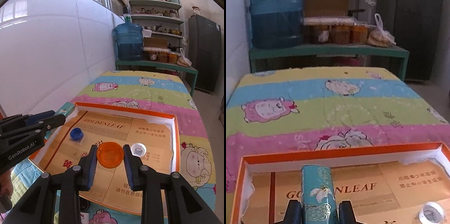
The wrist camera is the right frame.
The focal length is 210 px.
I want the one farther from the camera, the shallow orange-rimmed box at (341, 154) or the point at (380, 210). the shallow orange-rimmed box at (341, 154)
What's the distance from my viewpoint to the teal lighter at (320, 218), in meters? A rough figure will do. 0.11 meters
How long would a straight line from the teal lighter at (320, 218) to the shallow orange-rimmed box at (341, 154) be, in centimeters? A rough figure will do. 17 centimeters
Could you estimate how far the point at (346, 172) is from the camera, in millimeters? 278 millimeters
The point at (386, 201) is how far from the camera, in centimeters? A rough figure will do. 23 centimeters
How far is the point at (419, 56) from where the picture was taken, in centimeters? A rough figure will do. 212 centimeters
